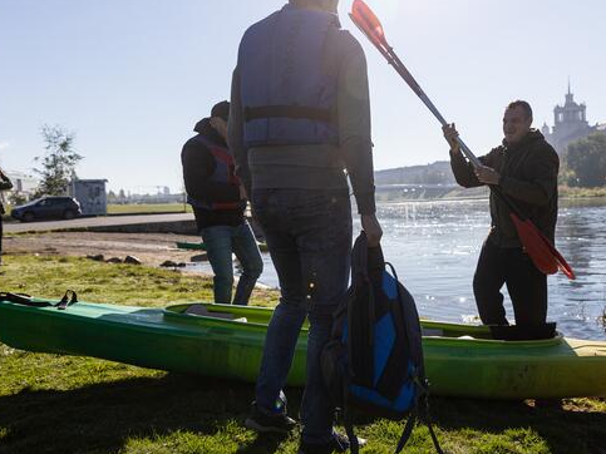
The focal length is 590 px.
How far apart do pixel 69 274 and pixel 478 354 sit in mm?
8572

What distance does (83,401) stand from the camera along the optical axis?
3910 mm

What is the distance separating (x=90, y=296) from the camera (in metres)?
8.04

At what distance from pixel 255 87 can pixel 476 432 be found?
2352 mm

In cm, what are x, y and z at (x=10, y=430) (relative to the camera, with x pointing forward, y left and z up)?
(338, 164, -115)

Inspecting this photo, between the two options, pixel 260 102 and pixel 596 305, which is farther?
pixel 596 305

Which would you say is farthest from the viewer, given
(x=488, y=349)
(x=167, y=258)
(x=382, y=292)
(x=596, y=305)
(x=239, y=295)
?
(x=167, y=258)

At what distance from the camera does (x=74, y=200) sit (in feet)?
115

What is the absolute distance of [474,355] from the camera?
13.2 feet

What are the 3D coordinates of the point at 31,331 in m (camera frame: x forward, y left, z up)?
(4.54, 2.05, -0.79)

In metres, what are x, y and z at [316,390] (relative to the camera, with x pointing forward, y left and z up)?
(2.87, -0.07, -0.80)

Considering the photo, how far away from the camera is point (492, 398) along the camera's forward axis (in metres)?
4.05

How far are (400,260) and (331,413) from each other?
1541cm

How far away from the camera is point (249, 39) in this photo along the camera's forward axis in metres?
2.93

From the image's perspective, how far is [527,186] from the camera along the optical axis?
162 inches

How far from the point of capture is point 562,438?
3.37 meters

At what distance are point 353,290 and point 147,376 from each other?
2.45 metres

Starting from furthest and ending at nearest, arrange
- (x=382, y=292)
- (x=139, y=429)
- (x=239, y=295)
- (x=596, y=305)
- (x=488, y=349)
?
1. (x=596, y=305)
2. (x=239, y=295)
3. (x=488, y=349)
4. (x=139, y=429)
5. (x=382, y=292)

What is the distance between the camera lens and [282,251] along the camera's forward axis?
9.86ft

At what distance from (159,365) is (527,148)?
10.3ft

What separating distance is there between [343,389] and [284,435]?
30.0 inches

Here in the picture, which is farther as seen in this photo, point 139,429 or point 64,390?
point 64,390
